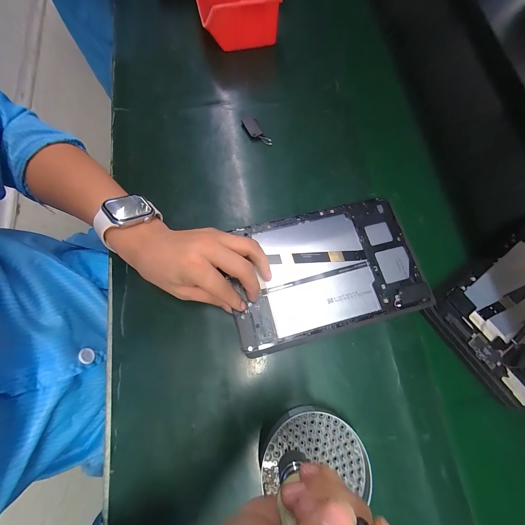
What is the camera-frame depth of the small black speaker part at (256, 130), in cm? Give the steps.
Opposite edges: (246, 116), (269, 146)
Physical size parallel to the image plane ≈ 5.9 cm
Apparent size = √((269 − 246)² + (146 − 116)²) = 38 px
Focal length ≈ 220 px
Distance from the camera = focal length × physical size ÷ apparent size = 220 × 5.9 ÷ 38 = 34.2 cm
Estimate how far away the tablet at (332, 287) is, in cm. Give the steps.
Opposite edges: (233, 316), (416, 262)
Physical size parallel to the image plane ≈ 24.1 cm
Apparent size = √((416 − 233)² + (316 − 262)²) = 191 px
Distance from the camera = focal length × physical size ÷ apparent size = 220 × 24.1 ÷ 191 = 27.8 cm
